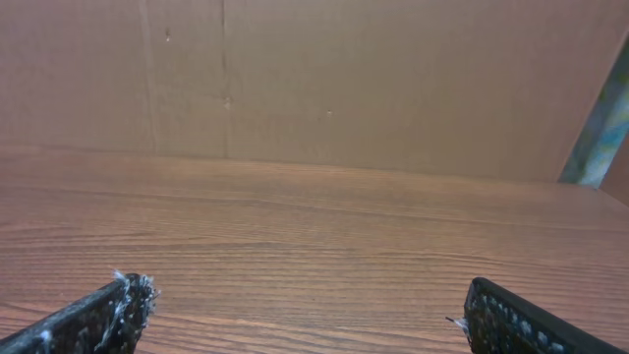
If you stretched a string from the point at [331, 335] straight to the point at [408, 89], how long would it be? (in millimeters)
approx. 454 mm

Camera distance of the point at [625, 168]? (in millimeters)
approx. 607 mm

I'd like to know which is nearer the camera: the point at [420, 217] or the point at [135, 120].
the point at [420, 217]

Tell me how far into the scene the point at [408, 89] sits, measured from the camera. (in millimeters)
approx. 589 mm

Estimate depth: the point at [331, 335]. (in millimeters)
approx. 294 mm

